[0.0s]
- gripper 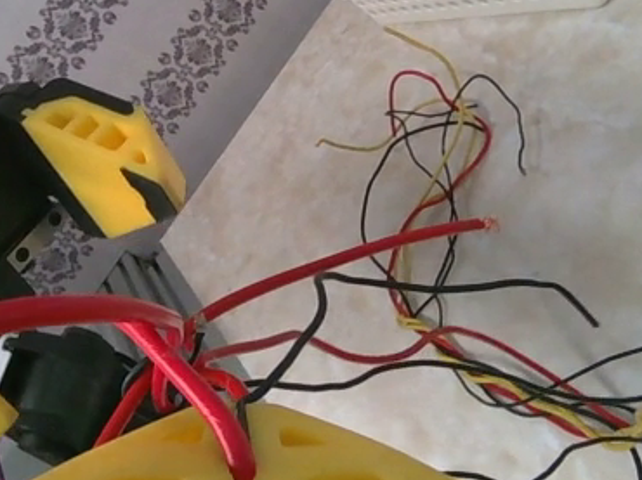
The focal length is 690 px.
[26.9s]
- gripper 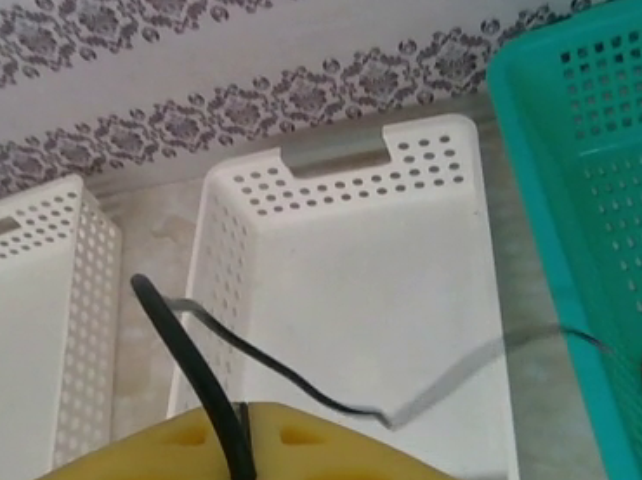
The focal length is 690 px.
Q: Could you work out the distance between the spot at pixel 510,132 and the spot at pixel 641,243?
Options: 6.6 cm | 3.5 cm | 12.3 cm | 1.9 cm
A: 12.3 cm
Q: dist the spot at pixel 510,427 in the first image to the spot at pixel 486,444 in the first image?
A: 1.5 cm.
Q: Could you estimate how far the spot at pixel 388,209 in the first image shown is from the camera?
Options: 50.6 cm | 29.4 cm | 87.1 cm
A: 50.6 cm
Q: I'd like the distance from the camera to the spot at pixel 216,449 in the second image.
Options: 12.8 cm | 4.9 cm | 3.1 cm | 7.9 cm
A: 7.9 cm
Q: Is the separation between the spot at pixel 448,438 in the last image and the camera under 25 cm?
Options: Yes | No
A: No
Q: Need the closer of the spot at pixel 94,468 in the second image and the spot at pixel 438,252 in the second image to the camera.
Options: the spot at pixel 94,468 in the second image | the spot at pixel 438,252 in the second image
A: the spot at pixel 94,468 in the second image
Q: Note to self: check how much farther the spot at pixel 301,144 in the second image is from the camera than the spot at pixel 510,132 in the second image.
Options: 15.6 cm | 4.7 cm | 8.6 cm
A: 8.6 cm
